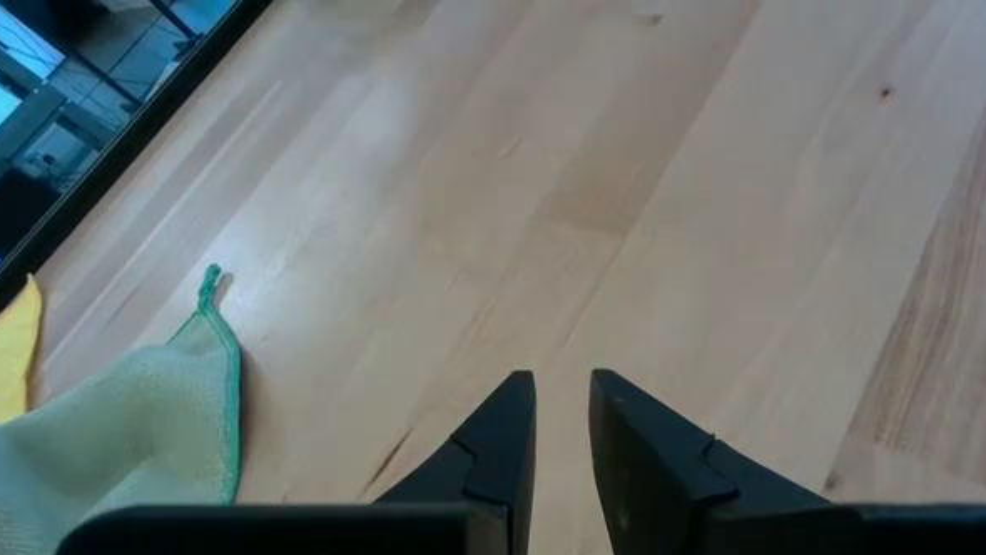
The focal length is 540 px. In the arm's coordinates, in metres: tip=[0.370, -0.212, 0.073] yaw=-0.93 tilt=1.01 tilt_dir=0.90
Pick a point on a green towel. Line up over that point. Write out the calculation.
Green towel: at (127, 443)
Spot straight below the gripper: (628, 498)
Offset right in the image: about -0.245 m
Offset up in the image: about 0.049 m
Image right, in the arm's axes = (cos(yaw), sin(yaw)) = (cos(-0.93), sin(-0.93)) = (0.598, -0.802)
Image up, in the arm's axes = (-sin(yaw), cos(yaw)) = (0.802, 0.598)
Move = offset right * image right + offset up * image up = -0.245 * (0.598, -0.802) + 0.049 * (0.802, 0.598) = (-0.107, 0.226) m
Target = tip + move = (0.370, -0.212) + (-0.107, 0.226) = (0.263, 0.014) m
Distance to move = sqrt((-0.107)^2 + 0.226^2) = 0.250 m
Lined up to begin with (within 0.02 m)? 0.250 >= 0.02, so no
